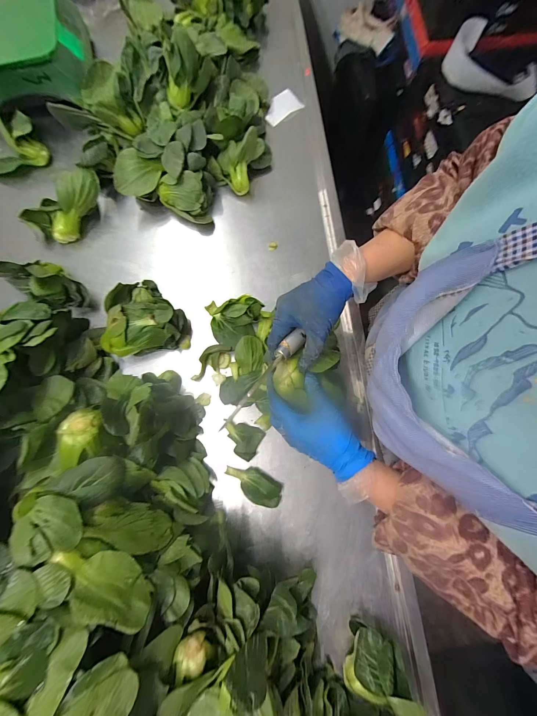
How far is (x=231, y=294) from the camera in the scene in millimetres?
521

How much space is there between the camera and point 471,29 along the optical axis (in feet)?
2.58

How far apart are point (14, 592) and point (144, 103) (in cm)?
71.8

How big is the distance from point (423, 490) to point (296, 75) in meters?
0.81

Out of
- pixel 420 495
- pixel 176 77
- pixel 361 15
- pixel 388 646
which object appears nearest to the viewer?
pixel 420 495

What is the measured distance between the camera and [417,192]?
326 millimetres

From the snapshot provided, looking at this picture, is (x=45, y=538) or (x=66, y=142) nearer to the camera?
(x=45, y=538)

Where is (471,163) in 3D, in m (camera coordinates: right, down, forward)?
(0.210, -0.200, 0.291)

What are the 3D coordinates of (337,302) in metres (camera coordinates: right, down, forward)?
(0.078, -0.063, 0.320)

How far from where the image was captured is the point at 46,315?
0.39m

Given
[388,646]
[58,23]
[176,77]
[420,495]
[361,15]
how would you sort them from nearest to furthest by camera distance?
[420,495]
[388,646]
[176,77]
[58,23]
[361,15]

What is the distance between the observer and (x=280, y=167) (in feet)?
1.85

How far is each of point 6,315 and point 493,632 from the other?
63.4 cm

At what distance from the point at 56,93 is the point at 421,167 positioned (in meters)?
0.97

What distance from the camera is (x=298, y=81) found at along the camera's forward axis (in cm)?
60.3

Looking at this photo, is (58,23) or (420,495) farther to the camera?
(58,23)

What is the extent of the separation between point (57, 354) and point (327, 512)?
48.2 cm

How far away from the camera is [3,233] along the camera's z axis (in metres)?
0.54

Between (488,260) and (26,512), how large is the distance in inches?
18.96

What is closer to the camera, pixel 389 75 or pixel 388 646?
pixel 388 646

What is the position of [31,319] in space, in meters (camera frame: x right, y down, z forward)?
(-0.324, -0.053, 0.386)

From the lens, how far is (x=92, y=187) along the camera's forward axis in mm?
503

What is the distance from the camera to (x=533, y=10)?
0.77 meters
